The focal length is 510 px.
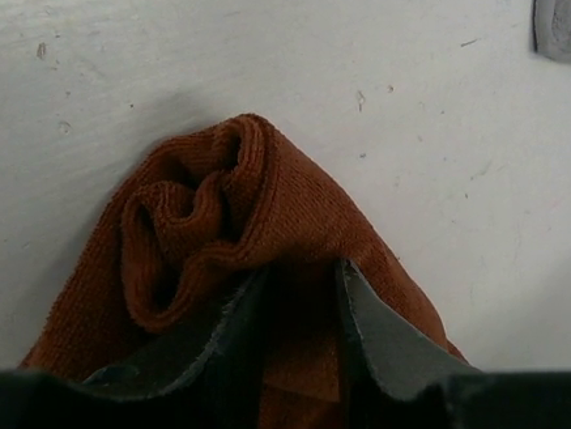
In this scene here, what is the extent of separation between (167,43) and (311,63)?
1.89 inches

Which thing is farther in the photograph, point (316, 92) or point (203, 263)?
point (316, 92)

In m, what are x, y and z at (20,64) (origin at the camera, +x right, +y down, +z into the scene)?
(-0.062, -0.035, 0.122)

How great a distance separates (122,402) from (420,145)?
17.5 centimetres

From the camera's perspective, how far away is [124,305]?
0.14 meters

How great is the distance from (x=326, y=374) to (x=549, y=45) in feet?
0.60

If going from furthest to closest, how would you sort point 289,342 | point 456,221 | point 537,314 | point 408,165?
point 537,314, point 456,221, point 408,165, point 289,342

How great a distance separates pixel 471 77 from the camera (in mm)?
208

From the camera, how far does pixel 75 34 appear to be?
0.13m

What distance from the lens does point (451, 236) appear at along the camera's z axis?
223 millimetres

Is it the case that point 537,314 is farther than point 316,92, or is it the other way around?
point 537,314

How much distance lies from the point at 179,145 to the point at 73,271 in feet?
0.14

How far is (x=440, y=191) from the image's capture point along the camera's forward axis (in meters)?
0.21

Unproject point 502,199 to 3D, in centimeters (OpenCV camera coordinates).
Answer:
(10.5, -0.7, 23.9)

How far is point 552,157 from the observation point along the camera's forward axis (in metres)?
0.26

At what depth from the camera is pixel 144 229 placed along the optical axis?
0.13 meters

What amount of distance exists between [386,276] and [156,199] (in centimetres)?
7.5

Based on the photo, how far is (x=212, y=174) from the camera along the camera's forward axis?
0.14 meters

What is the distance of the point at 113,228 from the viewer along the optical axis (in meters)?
0.14

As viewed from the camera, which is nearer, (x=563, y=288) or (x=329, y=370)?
(x=329, y=370)

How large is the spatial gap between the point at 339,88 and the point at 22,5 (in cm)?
9.5

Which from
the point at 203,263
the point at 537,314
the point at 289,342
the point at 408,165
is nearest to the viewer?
the point at 203,263

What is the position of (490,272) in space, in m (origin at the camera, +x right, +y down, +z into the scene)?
(0.101, 0.029, 0.246)
